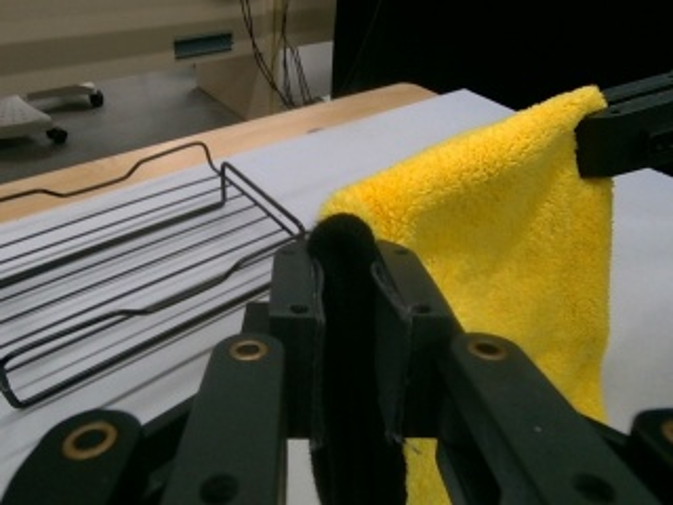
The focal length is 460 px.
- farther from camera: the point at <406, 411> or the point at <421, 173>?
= point at <421, 173>
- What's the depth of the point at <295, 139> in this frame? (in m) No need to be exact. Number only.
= 0.51
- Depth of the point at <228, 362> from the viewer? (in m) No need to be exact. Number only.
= 0.07
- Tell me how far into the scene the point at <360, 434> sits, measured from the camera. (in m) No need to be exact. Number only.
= 0.09
